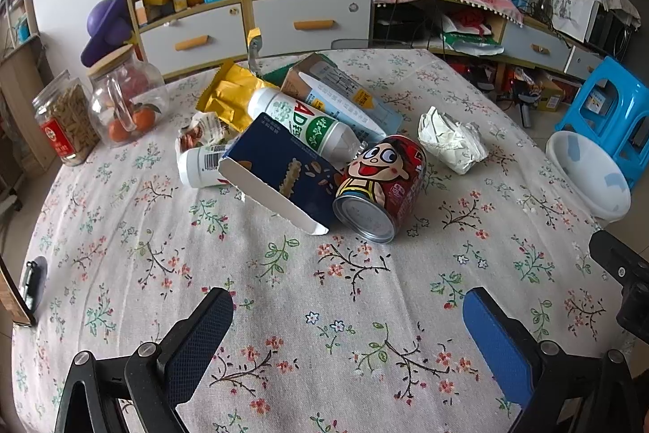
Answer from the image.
If something struck the small white bottle near (199, 166) on its left as seen in the photo, would the small white bottle near (199, 166) move toward the edge or the middle of the frame?
A. the edge
B. the middle
Answer: B.
If the small white bottle near (199, 166) were pushed directly away from the centre of the photo, which way would it move in the image, right or left?
A. right
B. left
Answer: B.
